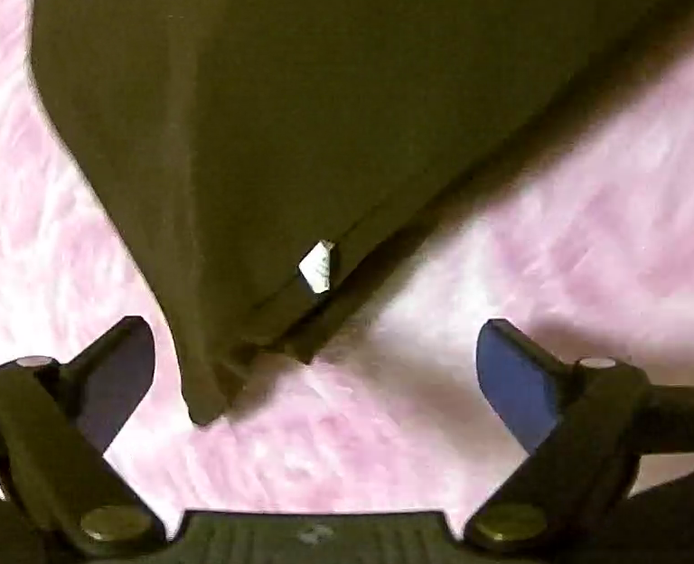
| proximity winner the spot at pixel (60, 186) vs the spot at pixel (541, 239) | the spot at pixel (541, 239) |
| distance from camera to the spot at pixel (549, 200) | 8 in |
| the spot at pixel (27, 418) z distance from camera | 3 in |
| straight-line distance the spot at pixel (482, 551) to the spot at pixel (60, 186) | 11 in |
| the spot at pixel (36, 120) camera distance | 12 in |
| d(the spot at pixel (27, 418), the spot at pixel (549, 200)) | 6 in |
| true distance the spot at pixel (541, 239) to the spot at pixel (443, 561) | 6 in |
